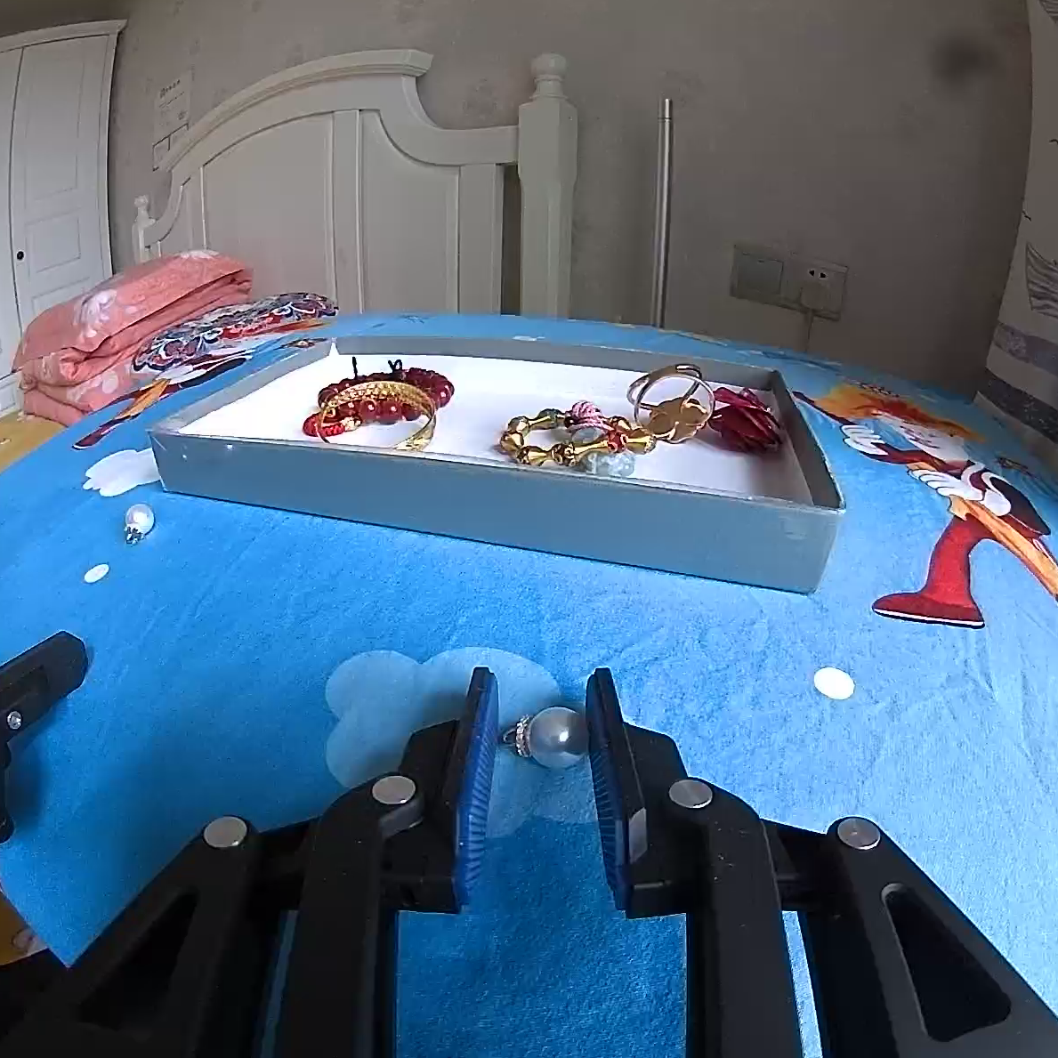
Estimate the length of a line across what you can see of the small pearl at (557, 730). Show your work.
Real size ≈ 1.4 cm
Edges: (557, 706), (557, 769)
Size in pixels = 769 - 706 = 63 px
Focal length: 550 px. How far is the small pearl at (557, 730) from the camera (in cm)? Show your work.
Depth = focal length · real size / size in pixels = 550 · 1.4 / 63 = 12.2 cm
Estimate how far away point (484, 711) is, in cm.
10.3
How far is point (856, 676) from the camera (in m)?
0.139
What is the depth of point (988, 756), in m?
0.109
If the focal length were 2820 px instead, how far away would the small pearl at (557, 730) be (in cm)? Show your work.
Depth = focal length · real size / size in pixels = 2820 · 1.4 / 63 = 62.7 cm
